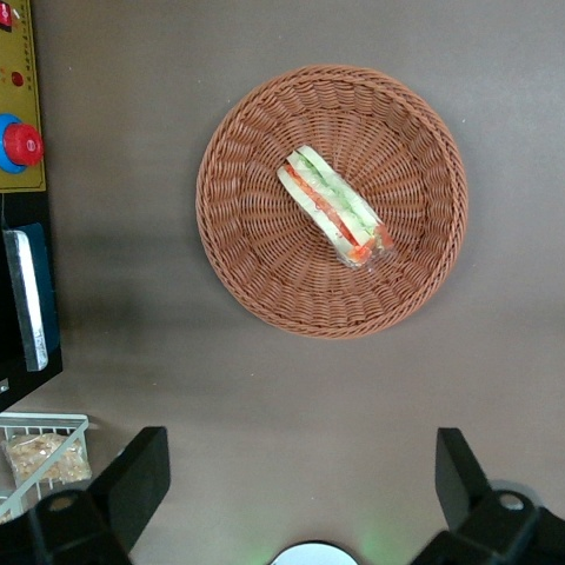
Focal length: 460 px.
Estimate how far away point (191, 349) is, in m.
0.60
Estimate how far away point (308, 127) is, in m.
0.51
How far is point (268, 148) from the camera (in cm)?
51.8
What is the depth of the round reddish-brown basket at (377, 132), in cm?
49.1
